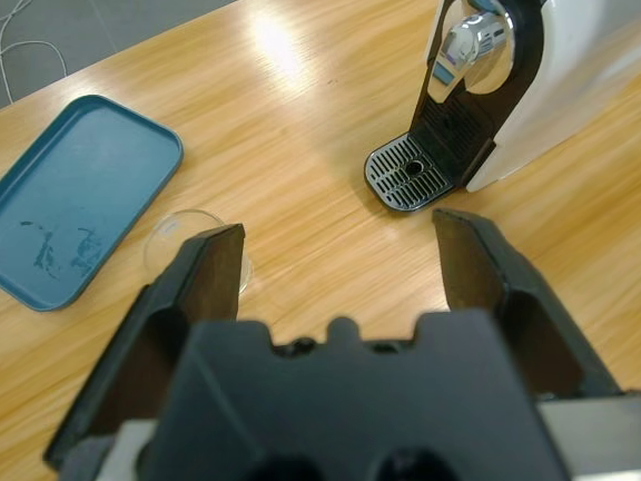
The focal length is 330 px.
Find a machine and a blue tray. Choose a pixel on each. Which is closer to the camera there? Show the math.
Machine: pixel (535, 42), depth ≈ 19.9 cm
Blue tray: pixel (49, 224), depth ≈ 36.6 cm
Compare the depths: 19.9 < 36.6
Answer: machine
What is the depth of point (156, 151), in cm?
39.3
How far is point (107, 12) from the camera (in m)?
1.53
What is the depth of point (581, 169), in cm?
38.5
